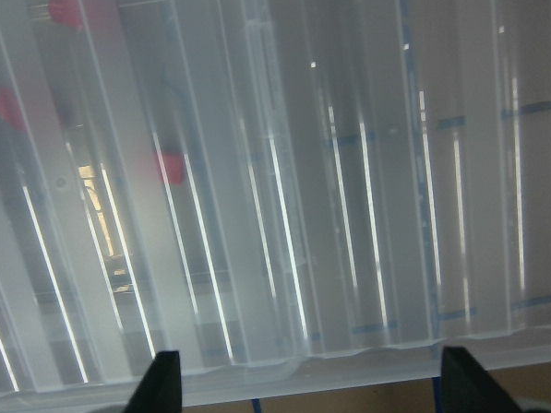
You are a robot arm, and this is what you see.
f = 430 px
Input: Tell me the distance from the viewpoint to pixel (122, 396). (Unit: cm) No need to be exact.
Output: 37 cm
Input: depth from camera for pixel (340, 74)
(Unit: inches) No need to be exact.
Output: 12 in
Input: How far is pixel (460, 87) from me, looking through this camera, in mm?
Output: 293 mm
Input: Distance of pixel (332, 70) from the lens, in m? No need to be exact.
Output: 0.29 m
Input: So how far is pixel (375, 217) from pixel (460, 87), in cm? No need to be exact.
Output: 11 cm
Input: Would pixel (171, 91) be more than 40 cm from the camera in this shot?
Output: No
